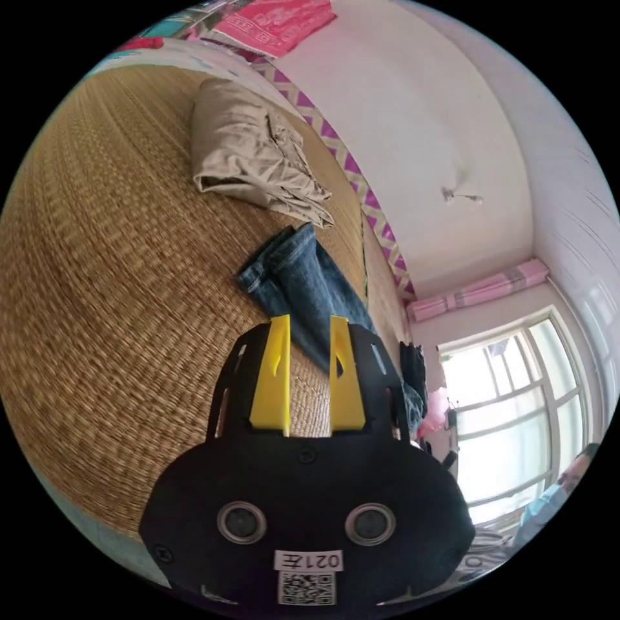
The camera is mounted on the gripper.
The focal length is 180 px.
Q1. Find how much deeper the spot at x=266, y=274 is than the spot at x=200, y=387 in this image.
A1. 4.0 inches

Q2. I need to know: is the spot at x=456, y=337 over 33 inches from the camera? (Y/N)
A2. Y

Q3. Find the real distance, not the image one, between the spot at x=266, y=274 and the spot at x=149, y=322.
A3. 6.5 inches

Q4. Which of the spot at x=149, y=322 and the spot at x=304, y=335 is at the front, depth-wise?
A4. the spot at x=149, y=322

Q5. how far away is the spot at x=200, y=387 from the spot at x=419, y=334
A5. 110.8 inches

Q6. Tell me the distance between the spot at x=297, y=402 and the spot at x=304, y=335.
A6. 4.1 inches

